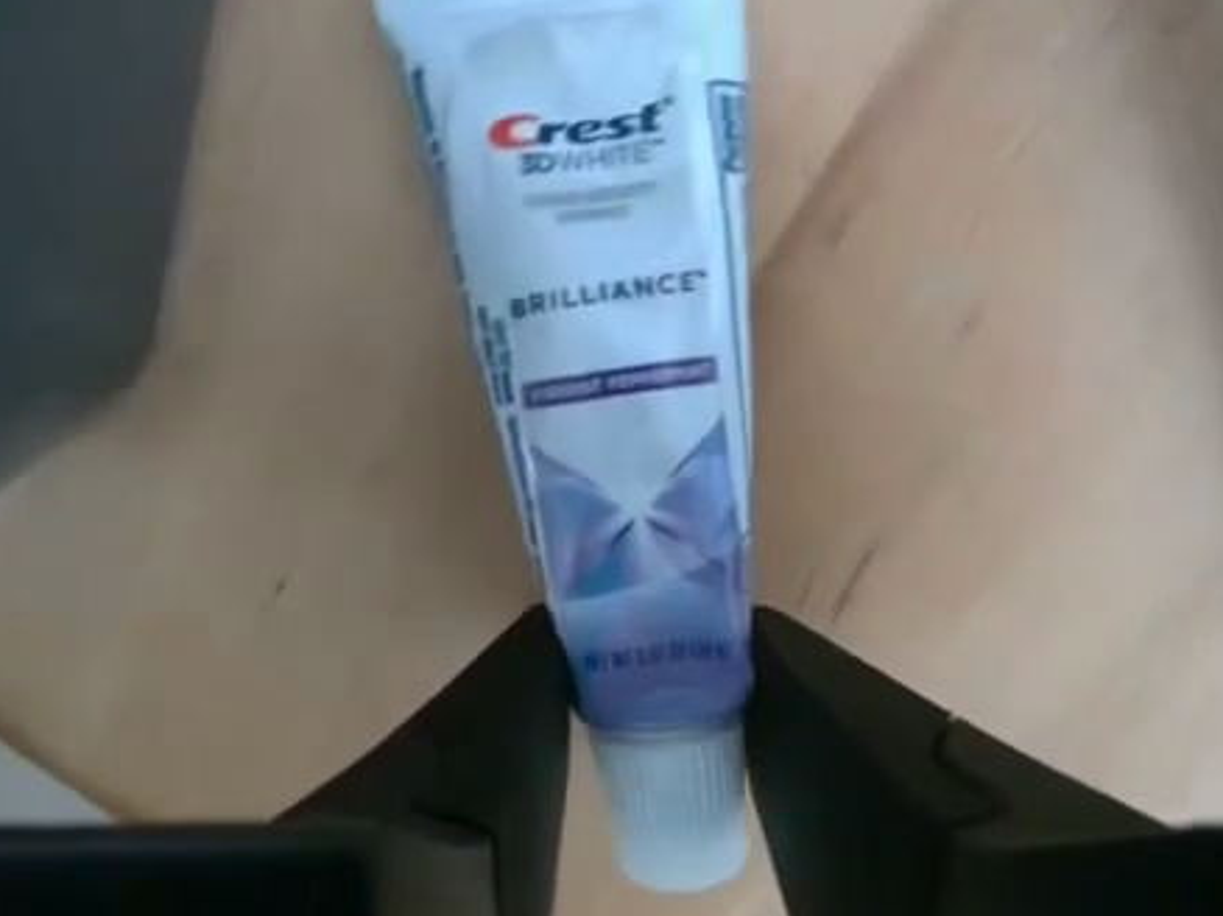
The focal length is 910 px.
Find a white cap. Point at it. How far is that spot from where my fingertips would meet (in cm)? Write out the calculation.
Where the fingertips would meet: pixel (658, 655), depth ≈ 11.0 cm
White cap: pixel (677, 814), depth ≈ 9.8 cm
Ahead = object depth − fingertip depth = 9.8 − 11.0 = -1.2 cm
Right of the fingertips ≈ 0.1 cm
Down from the fingertips ≈ 1.5 cm
Distance = √(ahead² + right² + down²) = √((-1.2)² + 0.1² + 1.5²) = 1.9 cm
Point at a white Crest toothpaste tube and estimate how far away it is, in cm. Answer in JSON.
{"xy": [610, 353], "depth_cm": 8.3}
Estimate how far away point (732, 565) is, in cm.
9.0
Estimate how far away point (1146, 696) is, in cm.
11.6
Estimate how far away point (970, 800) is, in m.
0.061
